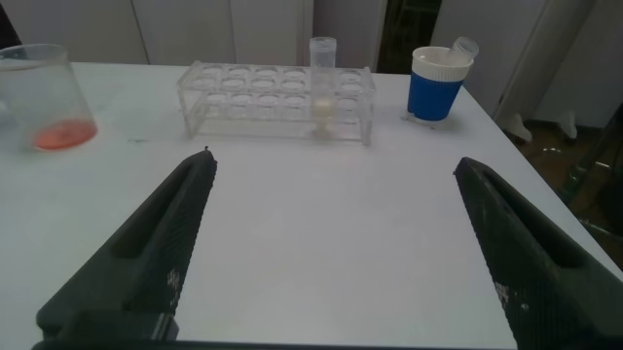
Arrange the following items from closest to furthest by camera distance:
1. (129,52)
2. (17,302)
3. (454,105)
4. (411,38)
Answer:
(17,302) → (454,105) → (129,52) → (411,38)

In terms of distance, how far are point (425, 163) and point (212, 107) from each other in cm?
28.5

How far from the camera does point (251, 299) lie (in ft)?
0.808

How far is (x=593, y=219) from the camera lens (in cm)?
124.2

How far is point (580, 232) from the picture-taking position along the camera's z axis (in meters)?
0.309

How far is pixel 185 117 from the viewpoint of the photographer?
398mm

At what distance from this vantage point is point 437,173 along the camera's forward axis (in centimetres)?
37.3

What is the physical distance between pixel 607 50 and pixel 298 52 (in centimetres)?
156.3

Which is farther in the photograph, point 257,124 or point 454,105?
point 454,105

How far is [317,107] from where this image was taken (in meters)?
0.389

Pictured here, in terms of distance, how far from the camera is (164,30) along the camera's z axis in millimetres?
1306

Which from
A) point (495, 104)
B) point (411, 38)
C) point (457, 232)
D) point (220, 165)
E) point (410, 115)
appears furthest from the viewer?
point (411, 38)

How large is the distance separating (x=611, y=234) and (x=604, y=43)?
0.996 metres

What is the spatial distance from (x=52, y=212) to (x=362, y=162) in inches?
13.05

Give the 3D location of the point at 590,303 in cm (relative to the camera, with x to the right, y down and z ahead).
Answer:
(6.0, 2.7, 6.7)

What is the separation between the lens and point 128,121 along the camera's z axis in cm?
44.5

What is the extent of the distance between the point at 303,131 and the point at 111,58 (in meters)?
1.286

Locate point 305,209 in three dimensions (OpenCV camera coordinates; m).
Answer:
(-0.004, 0.032, 0.321)

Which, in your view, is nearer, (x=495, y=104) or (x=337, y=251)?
(x=337, y=251)

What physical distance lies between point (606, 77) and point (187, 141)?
209.7cm

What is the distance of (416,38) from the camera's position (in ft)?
8.008

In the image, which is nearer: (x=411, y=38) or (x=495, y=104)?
(x=495, y=104)

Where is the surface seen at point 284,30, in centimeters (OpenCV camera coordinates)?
(-8.3, -50.0, 106.6)
